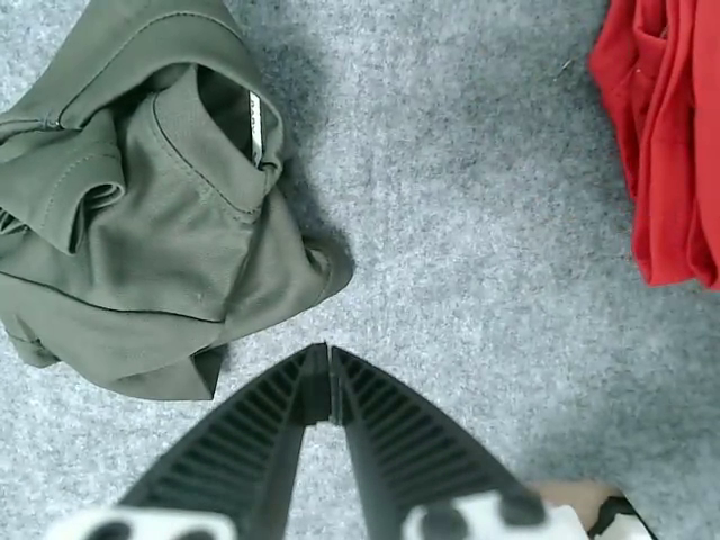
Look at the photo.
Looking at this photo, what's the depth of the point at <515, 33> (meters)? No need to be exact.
0.21
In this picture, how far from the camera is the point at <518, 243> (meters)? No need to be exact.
0.23
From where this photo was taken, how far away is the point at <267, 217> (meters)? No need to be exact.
0.21
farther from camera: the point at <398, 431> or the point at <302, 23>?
point at <302, 23>
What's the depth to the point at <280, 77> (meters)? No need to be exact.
0.22
